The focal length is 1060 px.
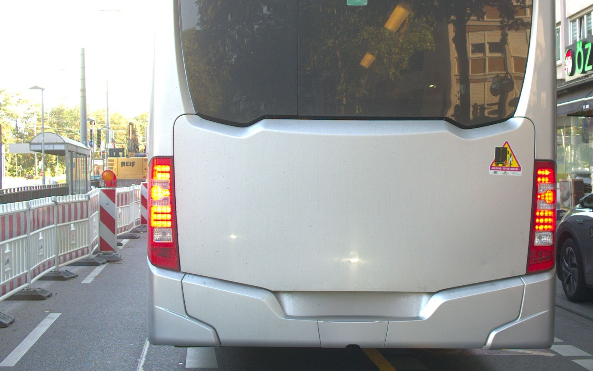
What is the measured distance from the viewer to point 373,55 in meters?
6.31

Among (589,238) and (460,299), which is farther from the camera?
(589,238)

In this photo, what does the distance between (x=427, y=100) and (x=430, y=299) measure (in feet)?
3.84

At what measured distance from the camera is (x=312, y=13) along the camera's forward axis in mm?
6278

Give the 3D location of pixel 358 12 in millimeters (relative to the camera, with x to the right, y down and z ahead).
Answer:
(377, -993, 6272)

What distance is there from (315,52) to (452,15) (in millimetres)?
835

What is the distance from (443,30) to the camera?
6197mm

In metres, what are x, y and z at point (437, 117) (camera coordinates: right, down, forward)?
(0.85, -0.38, 6.25)

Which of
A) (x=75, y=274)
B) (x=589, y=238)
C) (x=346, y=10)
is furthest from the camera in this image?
(x=75, y=274)

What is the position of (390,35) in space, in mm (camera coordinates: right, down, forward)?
(566, -858, 6252)

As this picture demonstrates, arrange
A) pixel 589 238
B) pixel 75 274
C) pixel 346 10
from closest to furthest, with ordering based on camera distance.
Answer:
pixel 346 10
pixel 589 238
pixel 75 274

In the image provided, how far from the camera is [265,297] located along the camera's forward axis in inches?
248

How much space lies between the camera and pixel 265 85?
20.5ft

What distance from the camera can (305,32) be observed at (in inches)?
247

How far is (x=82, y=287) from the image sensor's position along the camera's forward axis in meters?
13.4

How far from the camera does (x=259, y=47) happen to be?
626cm

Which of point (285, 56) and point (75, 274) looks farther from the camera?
point (75, 274)

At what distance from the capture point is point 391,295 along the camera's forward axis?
6.30m

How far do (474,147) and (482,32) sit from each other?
2.23 feet

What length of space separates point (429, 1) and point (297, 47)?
0.83m

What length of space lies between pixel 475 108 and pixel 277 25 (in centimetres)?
126

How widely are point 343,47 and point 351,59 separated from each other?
0.10m
